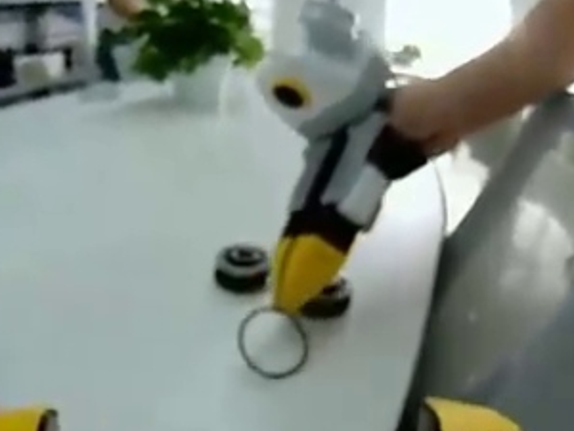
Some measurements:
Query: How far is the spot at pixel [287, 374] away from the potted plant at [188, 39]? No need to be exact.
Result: 83 cm
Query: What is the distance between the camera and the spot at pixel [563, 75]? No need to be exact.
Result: 27 cm
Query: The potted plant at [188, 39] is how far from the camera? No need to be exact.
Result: 85 cm
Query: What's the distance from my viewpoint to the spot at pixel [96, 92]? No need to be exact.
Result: 104 cm
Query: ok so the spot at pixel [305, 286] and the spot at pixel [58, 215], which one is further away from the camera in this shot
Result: the spot at pixel [58, 215]
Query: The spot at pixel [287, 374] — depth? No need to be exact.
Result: 22 cm
